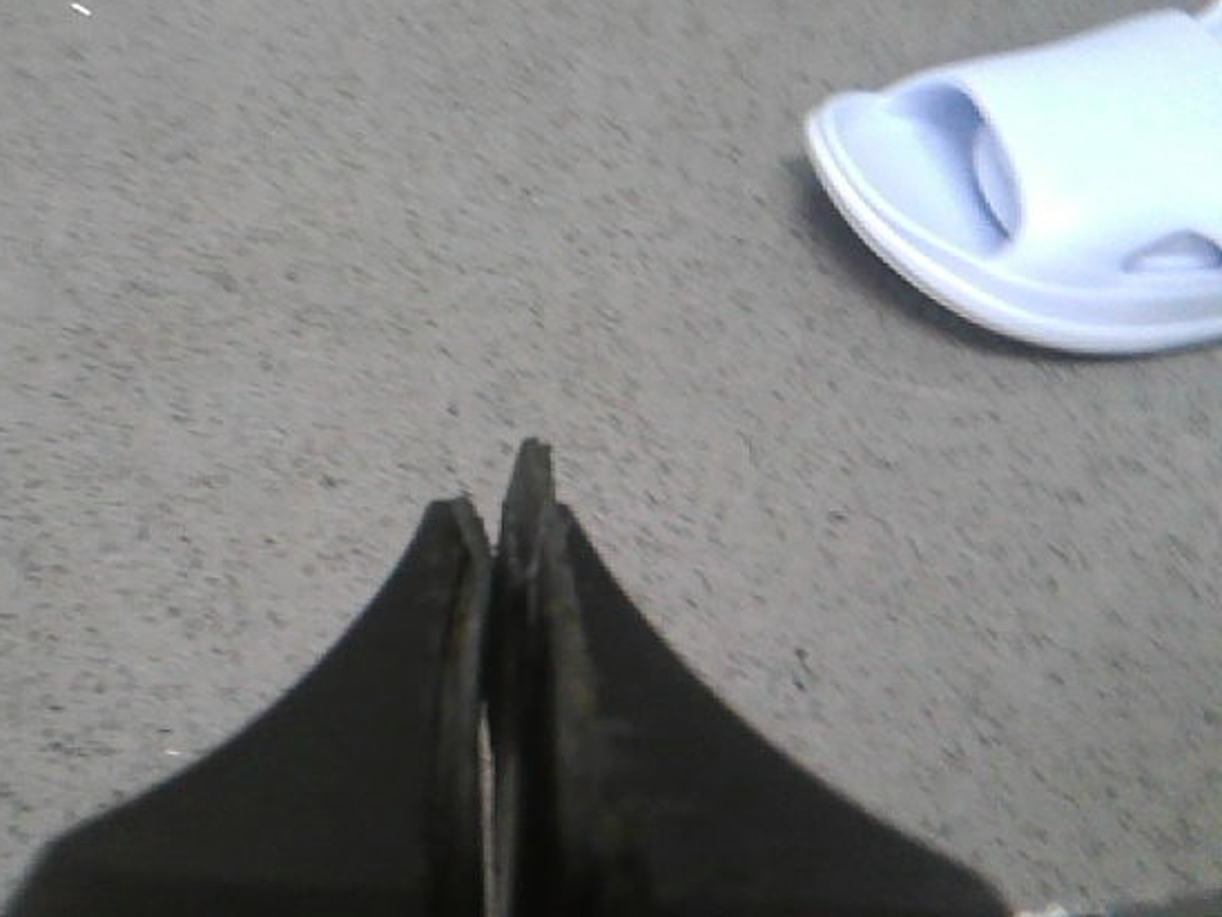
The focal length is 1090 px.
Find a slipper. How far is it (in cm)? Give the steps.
Position in the image: (1035, 186)
Edges: (1010, 54), (1082, 351)
Span in pixels = √((1082 - 1010)² + (351 - 54)²) = 306 px
Real span ≈ 9.7 cm
Distance = focal length · real span / span in pixels = 1090 · 9.7 / 306 = 34.6 cm
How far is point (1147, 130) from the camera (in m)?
0.321
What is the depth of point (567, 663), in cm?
8.7
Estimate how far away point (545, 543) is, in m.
0.111
